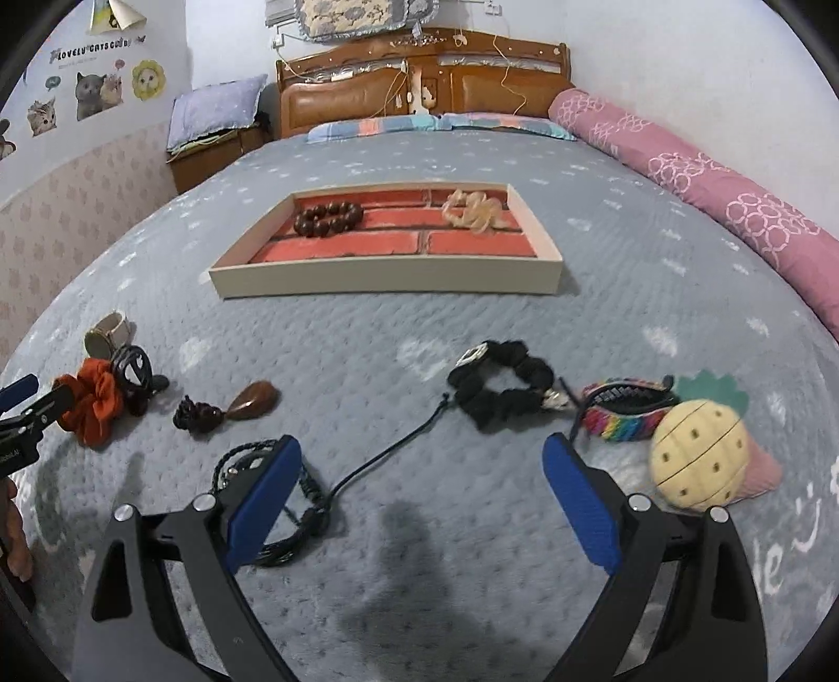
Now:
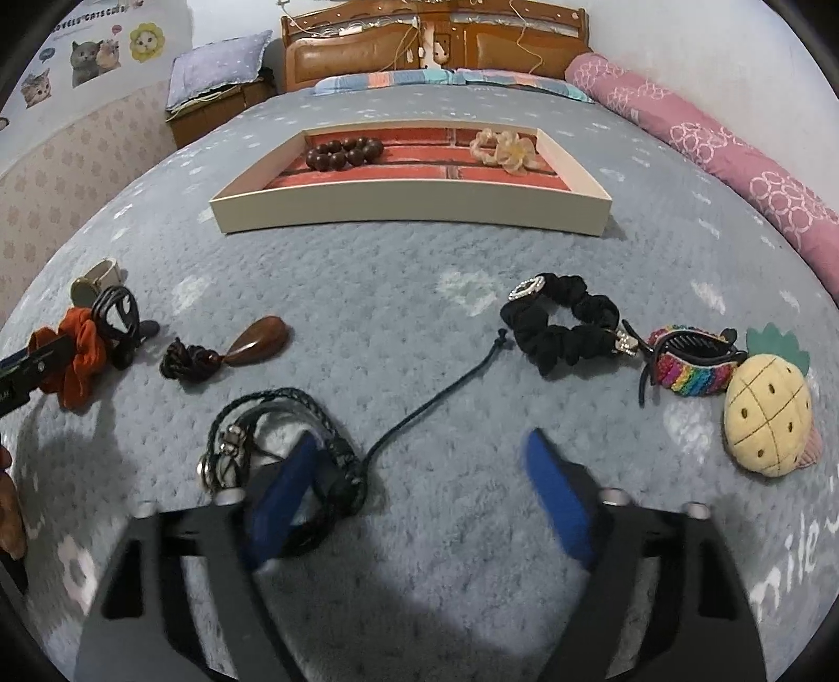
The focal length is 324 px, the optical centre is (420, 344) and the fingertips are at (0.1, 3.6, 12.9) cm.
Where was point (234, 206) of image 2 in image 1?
[229, 277]
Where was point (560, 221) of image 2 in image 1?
[514, 285]
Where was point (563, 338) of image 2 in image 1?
[492, 401]
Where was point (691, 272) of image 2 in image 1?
[646, 317]
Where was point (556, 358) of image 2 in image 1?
[490, 416]
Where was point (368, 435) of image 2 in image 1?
[335, 478]
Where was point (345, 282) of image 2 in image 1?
[323, 351]
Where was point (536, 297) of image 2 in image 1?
[479, 362]
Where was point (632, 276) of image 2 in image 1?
[581, 331]
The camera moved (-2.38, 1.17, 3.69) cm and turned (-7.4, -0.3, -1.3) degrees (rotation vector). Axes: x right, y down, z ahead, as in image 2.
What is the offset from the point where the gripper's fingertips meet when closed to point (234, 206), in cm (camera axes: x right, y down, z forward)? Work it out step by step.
Match in image 1: (229, 277)
Lens distortion: too large to triangulate
Estimated depth ≈ 21.8 cm
Right of the camera ≈ -15.4 cm
Down from the camera ≈ -11.4 cm
Offset = (right, down, depth) − fingertips = (-15.4, -11.4, 21.8) − (0.1, 3.6, 12.9) = (-15.5, -15.0, 8.9) cm
Between the fingers? no
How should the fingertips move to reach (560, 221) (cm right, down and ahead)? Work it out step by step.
Match in image 1: (514, 285)
Lens distortion: too large to triangulate
Estimated depth ≈ 21.6 cm
Right of the camera ≈ 10.6 cm
Down from the camera ≈ -9.3 cm
Offset = (right, down, depth) − fingertips = (10.6, -9.3, 21.6) − (0.1, 3.6, 12.9) = (10.5, -12.9, 8.7) cm
Between the fingers? no
